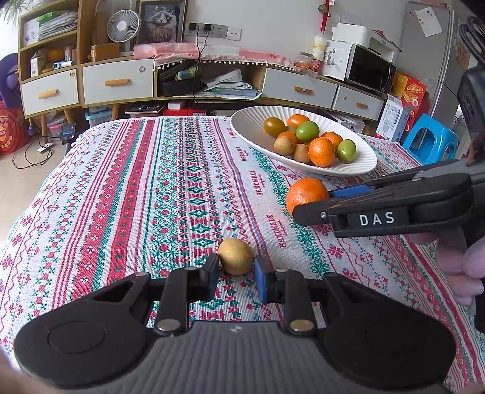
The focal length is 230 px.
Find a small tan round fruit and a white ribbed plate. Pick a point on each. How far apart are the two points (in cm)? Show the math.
Small tan round fruit: pixel (236, 256), depth ≈ 14.8 cm
White ribbed plate: pixel (248, 121), depth ≈ 31.3 cm
Gap across the image ≈ 16.0 cm
Depth gap = 31.3 − 14.8 = 16.5 cm
Distance = √(gap across the image² + depth gap²) = √(16.0² + 16.5²) = 23.0 cm
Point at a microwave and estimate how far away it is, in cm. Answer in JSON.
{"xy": [351, 63], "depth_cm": 98.6}
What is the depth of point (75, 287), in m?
0.127
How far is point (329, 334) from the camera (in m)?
0.053
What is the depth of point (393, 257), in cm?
18.6
